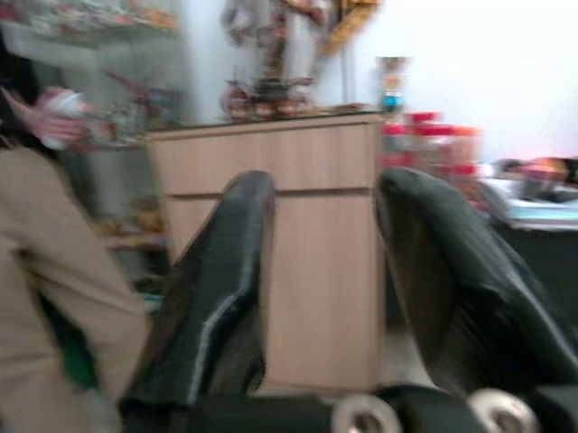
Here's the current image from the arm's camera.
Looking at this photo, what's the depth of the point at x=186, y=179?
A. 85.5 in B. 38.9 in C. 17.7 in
B
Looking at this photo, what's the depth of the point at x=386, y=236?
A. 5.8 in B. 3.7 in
B
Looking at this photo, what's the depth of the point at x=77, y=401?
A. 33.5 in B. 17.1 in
A
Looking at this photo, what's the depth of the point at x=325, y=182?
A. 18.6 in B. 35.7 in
B
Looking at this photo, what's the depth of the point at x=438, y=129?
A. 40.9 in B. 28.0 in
A
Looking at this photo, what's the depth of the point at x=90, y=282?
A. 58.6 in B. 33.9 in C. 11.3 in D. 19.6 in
B
